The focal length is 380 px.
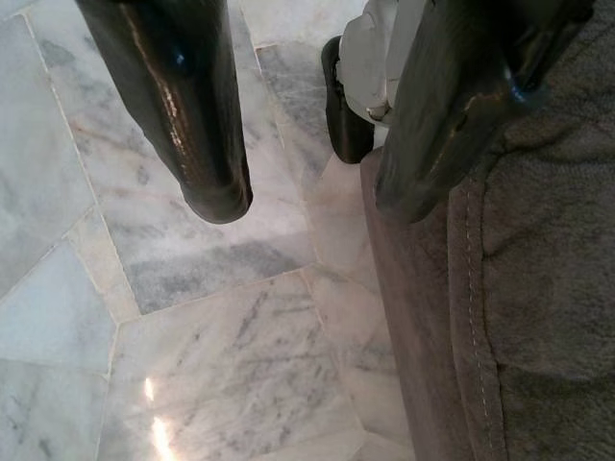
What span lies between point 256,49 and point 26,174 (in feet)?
1.351

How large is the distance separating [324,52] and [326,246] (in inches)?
12.00

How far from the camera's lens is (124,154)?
600 millimetres

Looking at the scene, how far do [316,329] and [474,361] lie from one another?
546mm

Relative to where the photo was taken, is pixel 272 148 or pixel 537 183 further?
pixel 272 148

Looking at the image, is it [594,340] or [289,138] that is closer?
[594,340]

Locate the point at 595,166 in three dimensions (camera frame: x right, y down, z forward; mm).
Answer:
(76, -17, 101)

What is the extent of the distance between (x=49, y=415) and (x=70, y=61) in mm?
589

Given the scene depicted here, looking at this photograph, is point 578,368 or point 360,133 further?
point 360,133

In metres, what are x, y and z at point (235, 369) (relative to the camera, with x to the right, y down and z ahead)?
(-0.130, 0.247, 0.664)

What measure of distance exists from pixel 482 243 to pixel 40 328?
736 millimetres

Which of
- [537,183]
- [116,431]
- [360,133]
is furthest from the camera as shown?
[116,431]

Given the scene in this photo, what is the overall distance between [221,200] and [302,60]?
57.2 cm

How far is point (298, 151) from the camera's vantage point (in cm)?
61.5

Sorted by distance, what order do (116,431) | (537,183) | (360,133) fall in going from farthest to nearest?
(116,431) > (360,133) > (537,183)

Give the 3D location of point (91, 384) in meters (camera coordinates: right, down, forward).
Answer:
(-0.377, 0.269, 0.650)

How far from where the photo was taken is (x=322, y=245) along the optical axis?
0.643m

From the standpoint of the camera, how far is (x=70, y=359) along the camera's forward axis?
0.642 metres

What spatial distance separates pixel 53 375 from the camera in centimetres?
64.4

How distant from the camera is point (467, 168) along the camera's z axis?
76 millimetres

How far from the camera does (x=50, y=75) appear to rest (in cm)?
57.6

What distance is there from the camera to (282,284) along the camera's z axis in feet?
2.128

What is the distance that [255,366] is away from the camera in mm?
666
